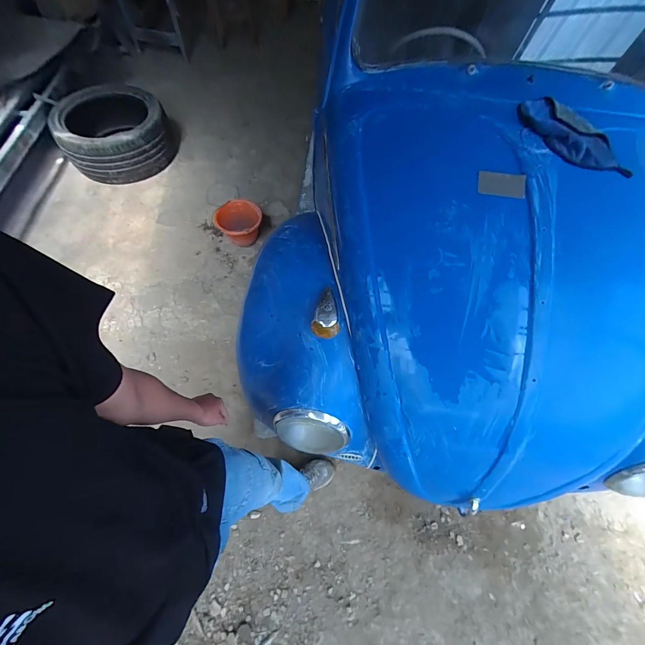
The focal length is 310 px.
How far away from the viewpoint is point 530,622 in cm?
113.6

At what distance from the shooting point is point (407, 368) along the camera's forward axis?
763 millimetres

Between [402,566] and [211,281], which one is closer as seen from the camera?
[402,566]

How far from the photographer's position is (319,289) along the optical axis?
0.869 metres

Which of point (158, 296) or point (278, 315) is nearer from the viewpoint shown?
point (278, 315)

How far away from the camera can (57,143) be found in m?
1.703

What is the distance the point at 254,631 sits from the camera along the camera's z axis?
1.094 m

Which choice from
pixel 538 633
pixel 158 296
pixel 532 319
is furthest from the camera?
pixel 158 296

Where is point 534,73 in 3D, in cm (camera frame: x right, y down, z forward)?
(56.4, -66.2, 82.4)

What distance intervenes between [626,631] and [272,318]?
1698mm

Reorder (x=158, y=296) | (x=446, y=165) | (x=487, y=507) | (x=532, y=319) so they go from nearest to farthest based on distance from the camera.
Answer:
(x=532, y=319) → (x=446, y=165) → (x=487, y=507) → (x=158, y=296)

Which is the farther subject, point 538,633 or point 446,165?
point 538,633

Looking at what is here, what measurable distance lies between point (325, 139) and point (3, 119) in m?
1.977

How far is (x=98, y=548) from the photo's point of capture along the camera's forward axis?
0.769 feet

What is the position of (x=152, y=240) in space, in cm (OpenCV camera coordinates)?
(-93.0, -45.0, 170.0)

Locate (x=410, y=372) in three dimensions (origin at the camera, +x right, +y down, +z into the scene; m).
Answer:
(0.217, 0.123, 0.763)

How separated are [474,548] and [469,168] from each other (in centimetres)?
136.8

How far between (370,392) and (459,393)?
0.713ft

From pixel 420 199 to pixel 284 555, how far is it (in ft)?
4.399

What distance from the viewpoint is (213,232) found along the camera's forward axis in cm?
176.1

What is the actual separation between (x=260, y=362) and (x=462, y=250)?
0.611 metres

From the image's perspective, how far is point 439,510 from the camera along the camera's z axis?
127.8cm

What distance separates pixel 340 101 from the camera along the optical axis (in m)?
0.953
